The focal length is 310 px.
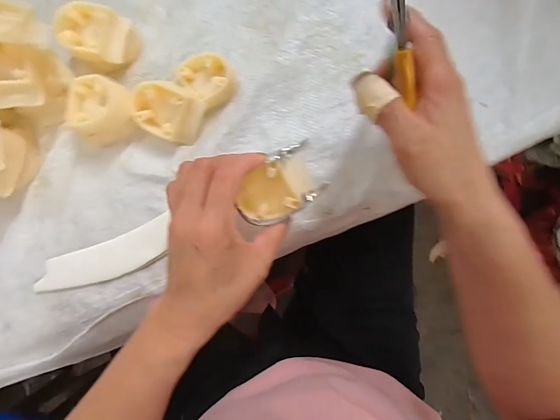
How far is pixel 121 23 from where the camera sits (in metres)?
0.286

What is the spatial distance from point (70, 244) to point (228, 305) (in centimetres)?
18.4

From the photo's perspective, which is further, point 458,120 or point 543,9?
point 543,9

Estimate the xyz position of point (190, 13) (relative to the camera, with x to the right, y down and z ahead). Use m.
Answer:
(-0.094, -0.208, 0.315)

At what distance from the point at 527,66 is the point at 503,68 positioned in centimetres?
2.1

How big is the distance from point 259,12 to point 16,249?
33.2cm

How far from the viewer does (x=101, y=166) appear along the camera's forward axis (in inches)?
11.70

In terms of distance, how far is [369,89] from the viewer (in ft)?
0.620

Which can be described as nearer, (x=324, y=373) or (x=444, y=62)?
(x=444, y=62)

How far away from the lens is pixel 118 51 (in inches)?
11.38

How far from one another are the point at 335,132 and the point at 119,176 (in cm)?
21.2

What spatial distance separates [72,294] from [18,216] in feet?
0.304

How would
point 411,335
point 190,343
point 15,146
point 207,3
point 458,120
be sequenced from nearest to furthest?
point 458,120 < point 190,343 < point 15,146 < point 207,3 < point 411,335

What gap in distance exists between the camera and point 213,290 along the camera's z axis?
0.200 metres

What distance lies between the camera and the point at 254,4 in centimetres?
31.5

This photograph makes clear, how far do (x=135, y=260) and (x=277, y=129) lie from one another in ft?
0.592

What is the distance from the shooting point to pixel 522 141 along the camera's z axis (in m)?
0.280

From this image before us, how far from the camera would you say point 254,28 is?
311 mm

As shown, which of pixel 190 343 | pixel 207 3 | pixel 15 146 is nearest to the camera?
pixel 190 343

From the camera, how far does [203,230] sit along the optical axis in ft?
0.621

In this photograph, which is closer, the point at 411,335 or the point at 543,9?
the point at 543,9

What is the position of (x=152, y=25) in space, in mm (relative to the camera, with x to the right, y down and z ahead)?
(-135, -195, 316)

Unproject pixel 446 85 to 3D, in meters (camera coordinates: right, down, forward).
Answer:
(0.100, -0.075, 0.182)
